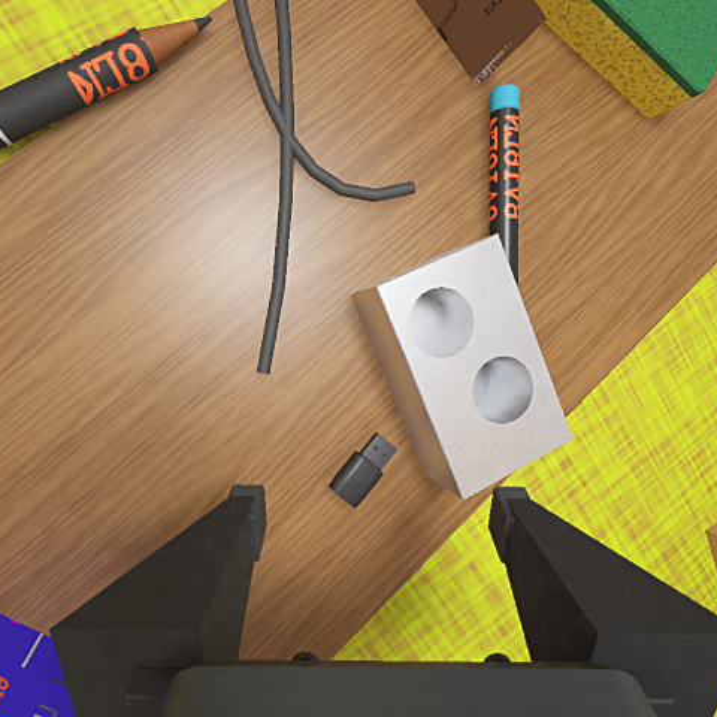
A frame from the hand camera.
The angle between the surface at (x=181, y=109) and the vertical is 90°.
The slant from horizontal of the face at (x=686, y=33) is 0°.
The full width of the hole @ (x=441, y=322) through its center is 27 mm.
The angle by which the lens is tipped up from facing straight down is 16°.
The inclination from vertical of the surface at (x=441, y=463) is 1°.
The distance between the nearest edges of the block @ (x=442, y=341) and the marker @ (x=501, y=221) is 6 mm.
